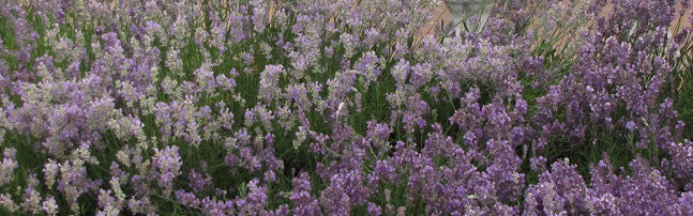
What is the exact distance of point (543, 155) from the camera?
9.17ft

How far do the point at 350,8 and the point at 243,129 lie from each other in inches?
30.9

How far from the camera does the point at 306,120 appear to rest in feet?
8.03

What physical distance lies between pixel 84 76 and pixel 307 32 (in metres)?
0.50

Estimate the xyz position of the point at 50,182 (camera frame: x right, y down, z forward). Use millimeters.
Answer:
(-509, 128, 2249)

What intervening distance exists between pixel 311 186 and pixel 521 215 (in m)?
0.38

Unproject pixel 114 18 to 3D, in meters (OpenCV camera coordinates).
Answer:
(-0.59, -0.23, 3.29)

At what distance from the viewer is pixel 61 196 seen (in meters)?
2.54

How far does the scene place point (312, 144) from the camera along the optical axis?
2484mm

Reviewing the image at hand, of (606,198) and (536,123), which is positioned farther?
(536,123)

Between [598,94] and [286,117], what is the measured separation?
0.66 m

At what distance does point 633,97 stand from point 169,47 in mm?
1091

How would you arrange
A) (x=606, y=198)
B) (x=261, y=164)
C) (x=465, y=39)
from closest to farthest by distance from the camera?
(x=606, y=198), (x=261, y=164), (x=465, y=39)

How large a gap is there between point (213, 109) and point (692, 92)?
1106 mm

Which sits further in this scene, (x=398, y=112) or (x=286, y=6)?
(x=286, y=6)

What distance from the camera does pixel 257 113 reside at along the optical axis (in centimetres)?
258

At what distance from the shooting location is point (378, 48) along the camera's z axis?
3.21m

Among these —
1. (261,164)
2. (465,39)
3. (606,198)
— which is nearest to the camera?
(606,198)

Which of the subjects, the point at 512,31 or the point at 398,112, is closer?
the point at 398,112

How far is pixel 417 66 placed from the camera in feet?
8.89

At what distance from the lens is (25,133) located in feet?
8.05

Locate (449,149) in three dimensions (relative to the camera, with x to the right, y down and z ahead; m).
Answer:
(0.19, 0.07, 2.35)

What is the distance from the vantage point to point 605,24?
3279 mm
